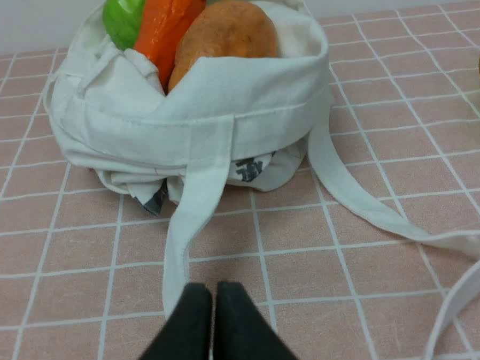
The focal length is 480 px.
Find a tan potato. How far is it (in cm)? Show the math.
Pixel: (233, 30)
Edges: (176, 52), (272, 21)
Span in the image = sqrt((272 - 176)**2 + (52 - 21)**2) = 101 px
Actual span ~ 6.5 cm
Distance from the camera = focal length * actual span / span in the image = 480 * 6.5 / 101 = 30.9 cm
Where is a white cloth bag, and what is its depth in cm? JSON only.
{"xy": [245, 109], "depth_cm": 27.1}
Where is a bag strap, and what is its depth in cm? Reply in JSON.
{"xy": [477, 243], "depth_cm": 28.8}
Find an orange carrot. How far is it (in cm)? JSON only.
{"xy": [161, 24], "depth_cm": 32.0}
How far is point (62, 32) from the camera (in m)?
0.554
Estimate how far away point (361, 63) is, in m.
0.482
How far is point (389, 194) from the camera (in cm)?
33.7
